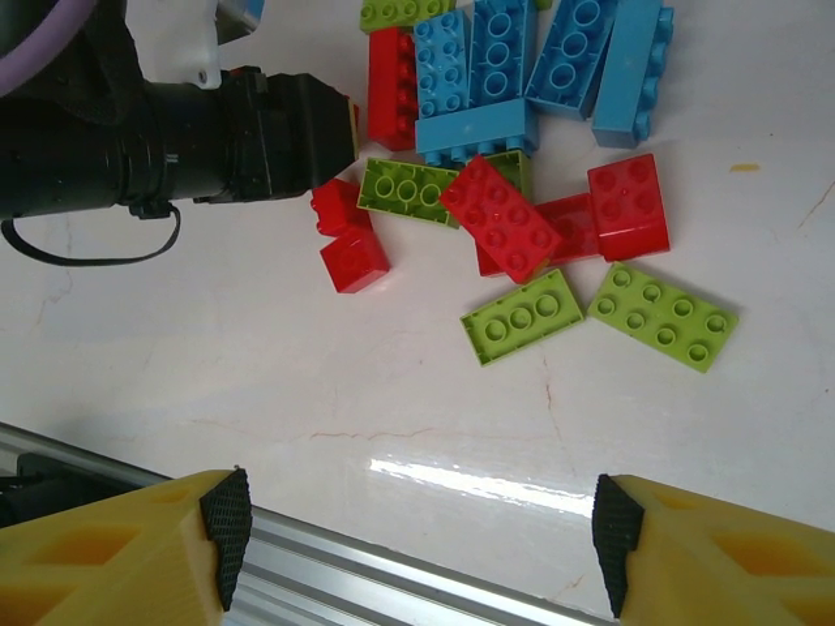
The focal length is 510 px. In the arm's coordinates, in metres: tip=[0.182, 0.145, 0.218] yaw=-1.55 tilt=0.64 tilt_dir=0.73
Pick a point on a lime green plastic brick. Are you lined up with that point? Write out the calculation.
Lime green plastic brick: at (671, 320)
Going straight down, the gripper lands at: (588, 377)
Offset right in the picture ≈ 0.041 m
Offset up in the picture ≈ 0.031 m
Picture right, in the arm's axes = (cos(yaw), sin(yaw)) = (cos(-1.55), sin(-1.55)) = (0.021, -1.000)
Picture up, in the arm's axes = (-sin(yaw), cos(yaw)) = (1.000, 0.021)
Move = offset right × picture right + offset up × picture up = 0.041 × (0.021, -1.000) + 0.031 × (1.000, 0.021) = (0.032, -0.040) m
Target = tip + move = (0.182, 0.145) + (0.032, -0.040) = (0.214, 0.105) m
Distance to move = √(0.032² + (-0.040)²) = 0.051 m
Lined up (within 0.02 m)? 0.051 ≥ 0.02, so no
